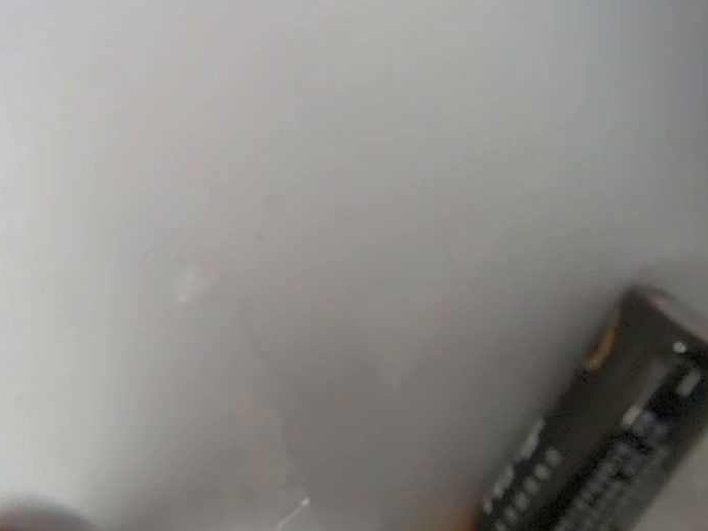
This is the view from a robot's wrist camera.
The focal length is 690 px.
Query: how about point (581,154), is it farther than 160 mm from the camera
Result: No
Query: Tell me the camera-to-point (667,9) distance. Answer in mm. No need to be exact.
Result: 72 mm
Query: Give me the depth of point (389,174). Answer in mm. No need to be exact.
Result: 73 mm
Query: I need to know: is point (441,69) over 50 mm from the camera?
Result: Yes
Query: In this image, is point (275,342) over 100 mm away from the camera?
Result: No
